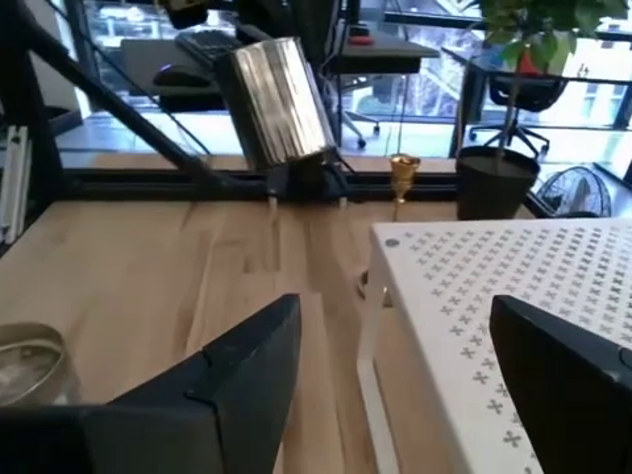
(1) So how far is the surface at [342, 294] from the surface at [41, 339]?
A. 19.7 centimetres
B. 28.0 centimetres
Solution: B.
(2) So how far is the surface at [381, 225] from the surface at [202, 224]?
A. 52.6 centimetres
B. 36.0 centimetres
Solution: B.
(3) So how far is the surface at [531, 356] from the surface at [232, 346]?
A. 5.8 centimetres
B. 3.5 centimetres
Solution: A.
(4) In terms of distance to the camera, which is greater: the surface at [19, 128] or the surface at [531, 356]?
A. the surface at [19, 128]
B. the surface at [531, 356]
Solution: A.
